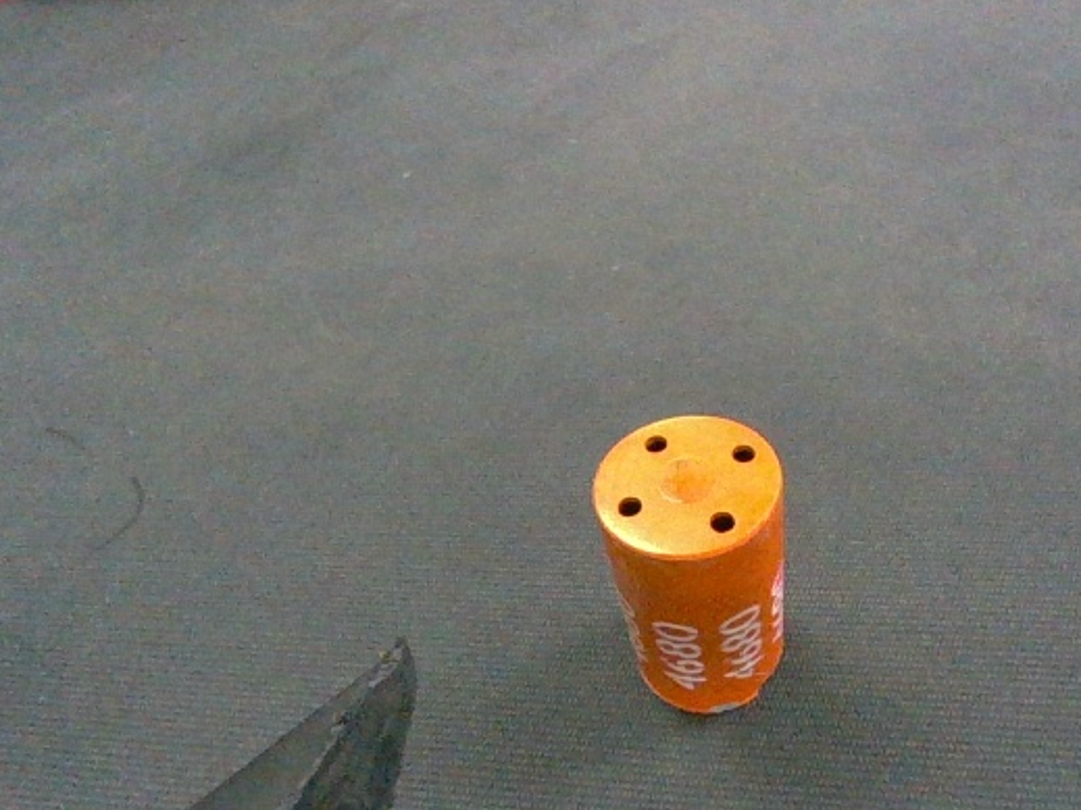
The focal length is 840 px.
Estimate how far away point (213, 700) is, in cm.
26.6
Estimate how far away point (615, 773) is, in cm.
23.5
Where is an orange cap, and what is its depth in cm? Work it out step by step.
Position in the image: (688, 488)
Endpoints: (611, 568), (782, 562)
Span in pixels = √((782 - 611)² + (568 - 562)²) = 171 px
Actual span ≈ 4.2 cm
Distance = focal length · actual span / span in pixels = 840 · 4.2 / 171 = 20.6 cm
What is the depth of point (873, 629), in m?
0.256
